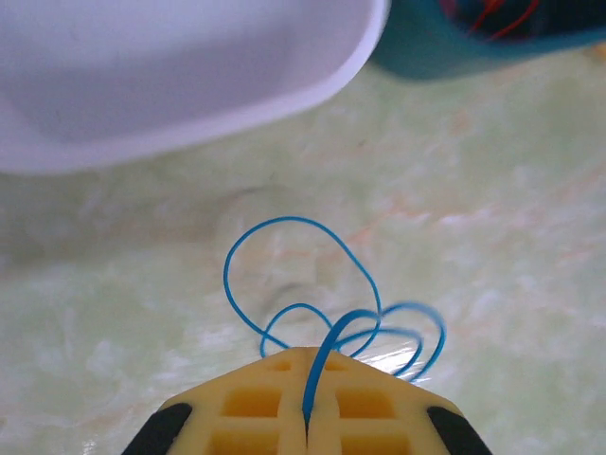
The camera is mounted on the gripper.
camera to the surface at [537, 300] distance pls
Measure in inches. Around 9.3 inches
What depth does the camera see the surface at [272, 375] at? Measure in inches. Around 2.8 inches
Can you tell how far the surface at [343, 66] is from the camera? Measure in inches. Around 4.9 inches
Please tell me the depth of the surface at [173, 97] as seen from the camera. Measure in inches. Around 6.6 inches
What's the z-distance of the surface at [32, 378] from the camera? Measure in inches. Around 6.1 inches
